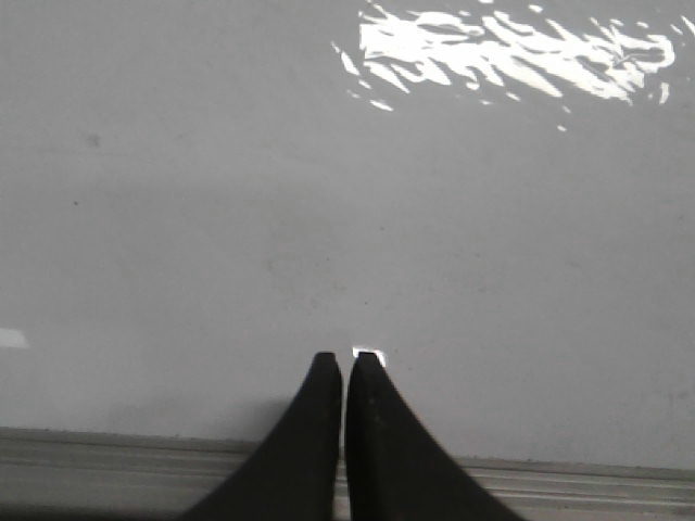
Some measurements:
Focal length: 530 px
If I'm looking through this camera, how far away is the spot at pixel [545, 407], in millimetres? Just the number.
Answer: 153
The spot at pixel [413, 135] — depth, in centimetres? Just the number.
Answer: 15.6
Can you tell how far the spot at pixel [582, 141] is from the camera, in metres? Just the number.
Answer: 0.161
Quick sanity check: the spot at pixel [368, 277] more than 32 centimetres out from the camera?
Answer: nope
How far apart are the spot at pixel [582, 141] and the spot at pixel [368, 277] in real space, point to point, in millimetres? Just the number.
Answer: 76
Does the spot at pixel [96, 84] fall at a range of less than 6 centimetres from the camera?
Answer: nope
